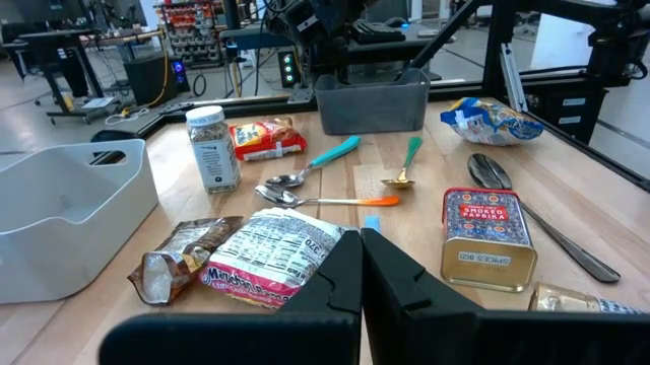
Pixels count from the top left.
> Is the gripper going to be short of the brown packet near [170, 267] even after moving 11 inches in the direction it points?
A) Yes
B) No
B
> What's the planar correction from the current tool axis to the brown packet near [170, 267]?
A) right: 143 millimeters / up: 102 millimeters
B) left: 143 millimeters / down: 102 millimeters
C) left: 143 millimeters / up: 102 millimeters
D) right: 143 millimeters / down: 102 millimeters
B
